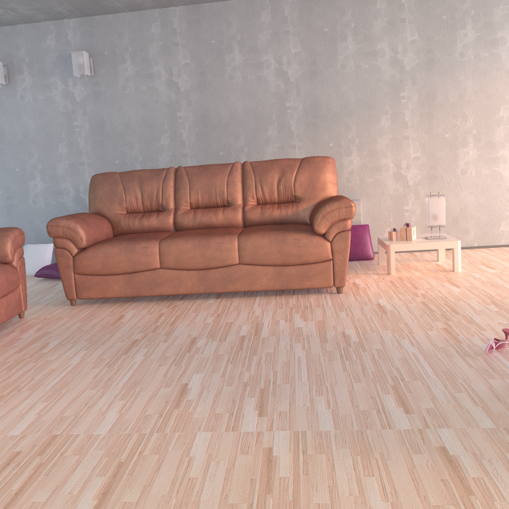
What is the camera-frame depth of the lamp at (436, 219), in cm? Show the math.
Edge pixels: (435, 195), (435, 238)
Actual span across the view ≈ 34.7 cm
Span in pixels = 238 − 195 = 43 px
Focal length ≈ 590 px
Distance from the camera = focal length × actual span ÷ span in pixels = 590 × 34.7 ÷ 43 = 476.1 cm
